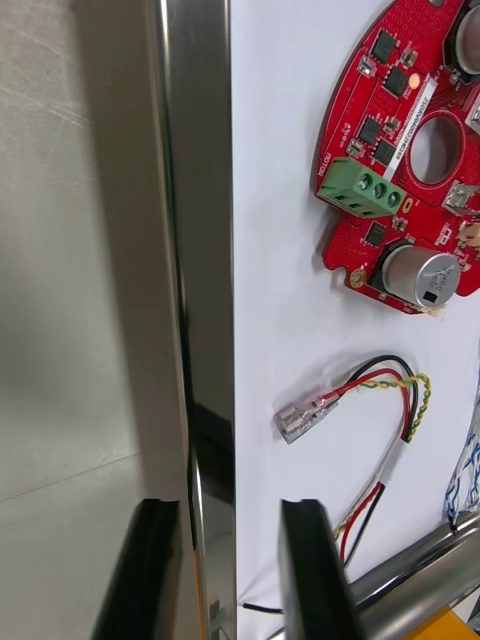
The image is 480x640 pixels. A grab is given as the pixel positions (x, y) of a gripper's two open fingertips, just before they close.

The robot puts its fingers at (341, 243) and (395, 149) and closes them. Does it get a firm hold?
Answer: Yes

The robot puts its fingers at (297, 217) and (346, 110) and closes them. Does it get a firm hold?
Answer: No

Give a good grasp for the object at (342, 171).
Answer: [[324, 243], [390, 135]]

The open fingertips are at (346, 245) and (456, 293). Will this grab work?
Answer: Yes

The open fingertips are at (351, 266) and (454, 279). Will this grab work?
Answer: Yes

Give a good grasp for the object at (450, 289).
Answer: [[379, 326], [437, 208]]

